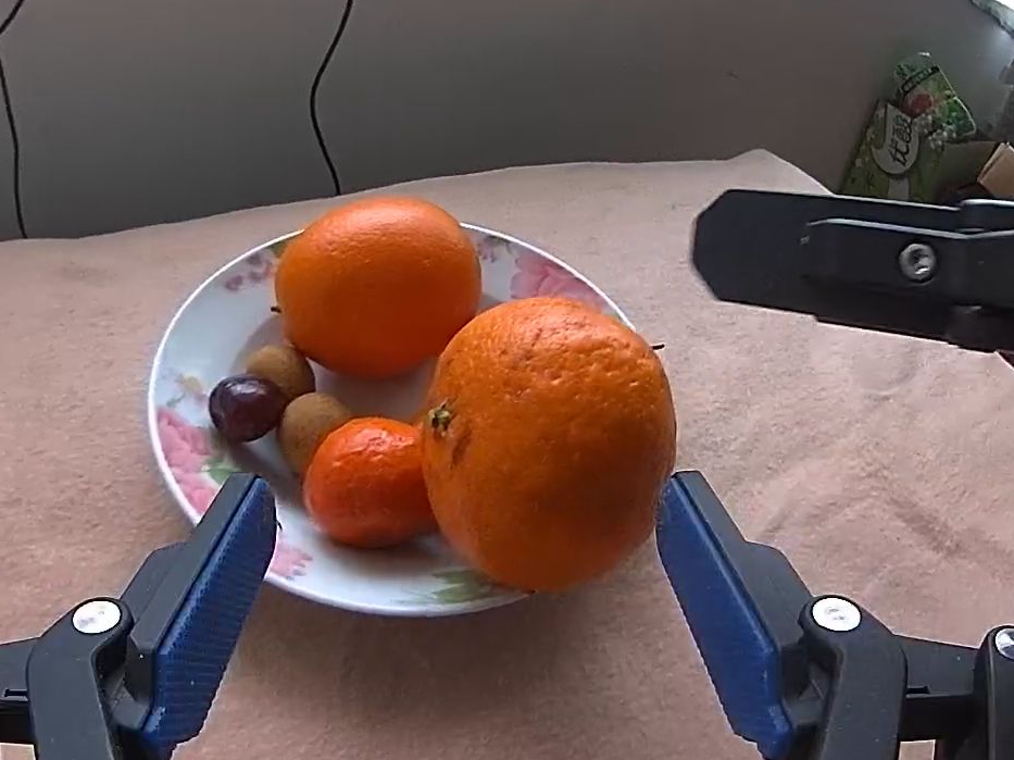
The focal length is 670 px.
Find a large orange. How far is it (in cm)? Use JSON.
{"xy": [548, 436], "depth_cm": 13.7}
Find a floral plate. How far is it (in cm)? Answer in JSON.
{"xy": [228, 313], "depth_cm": 24.7}
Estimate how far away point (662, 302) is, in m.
0.321
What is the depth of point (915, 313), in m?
0.079
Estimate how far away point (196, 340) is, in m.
0.231
